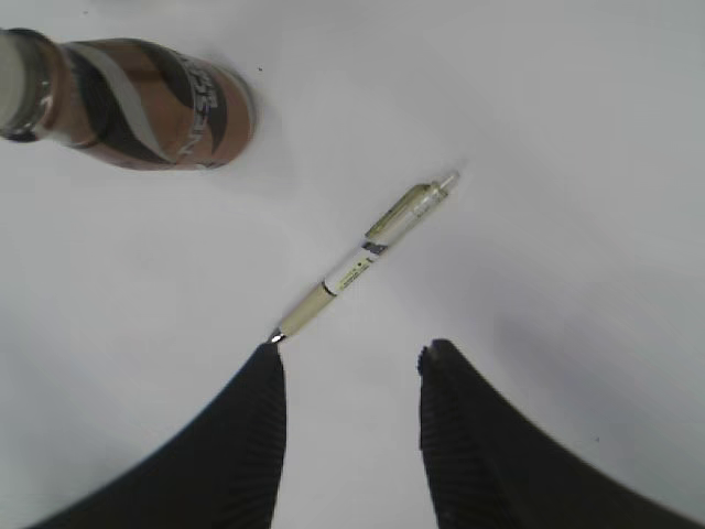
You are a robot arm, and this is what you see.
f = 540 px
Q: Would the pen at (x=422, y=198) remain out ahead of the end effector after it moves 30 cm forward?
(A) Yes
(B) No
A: (B)
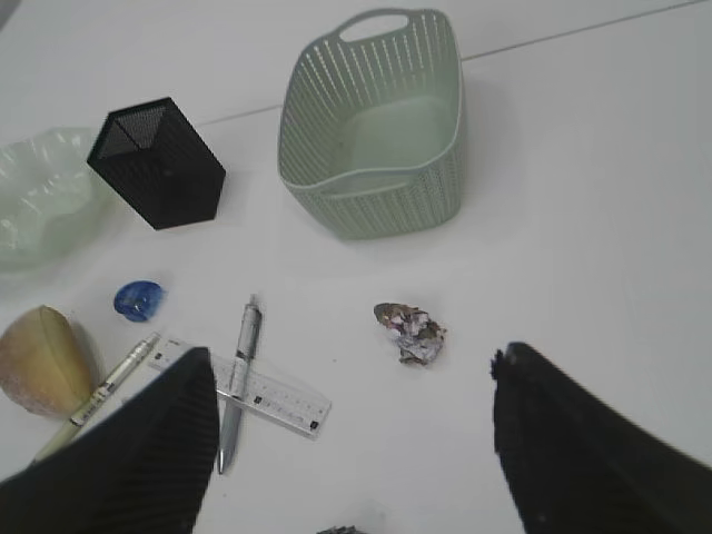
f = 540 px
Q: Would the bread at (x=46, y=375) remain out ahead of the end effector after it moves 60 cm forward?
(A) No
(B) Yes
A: (A)
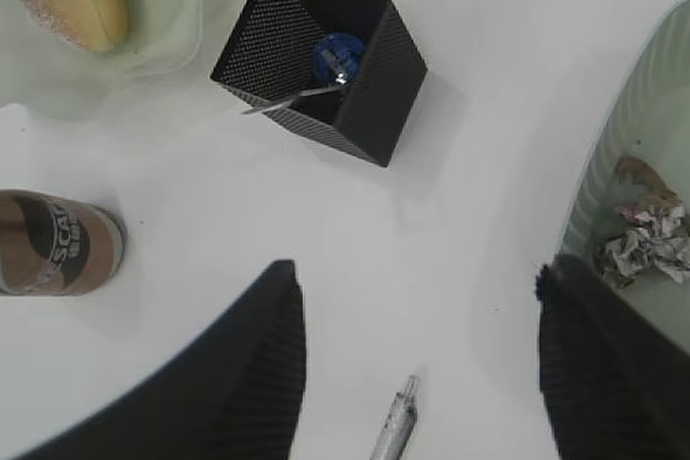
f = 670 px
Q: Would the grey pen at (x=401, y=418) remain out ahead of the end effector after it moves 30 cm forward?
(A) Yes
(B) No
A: (B)
